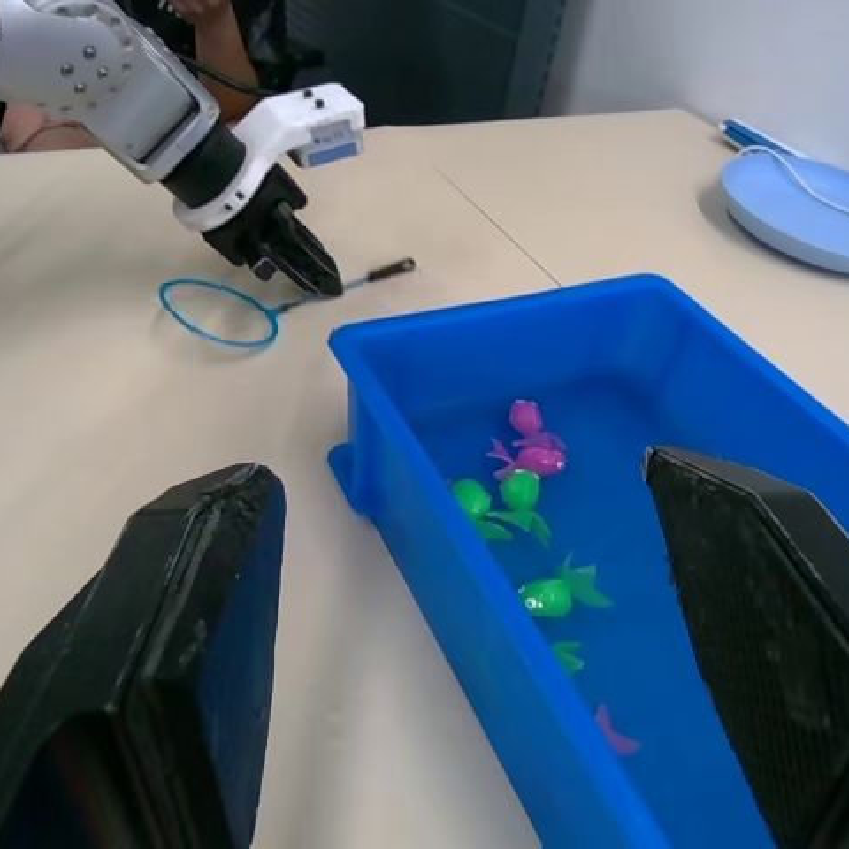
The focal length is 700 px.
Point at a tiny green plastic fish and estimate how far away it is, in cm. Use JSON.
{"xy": [519, 490], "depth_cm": 32.7}
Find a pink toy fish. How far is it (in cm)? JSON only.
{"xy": [543, 460], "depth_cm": 34.4}
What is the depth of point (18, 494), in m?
0.338
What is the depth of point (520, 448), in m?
0.357
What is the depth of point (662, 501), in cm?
9.4
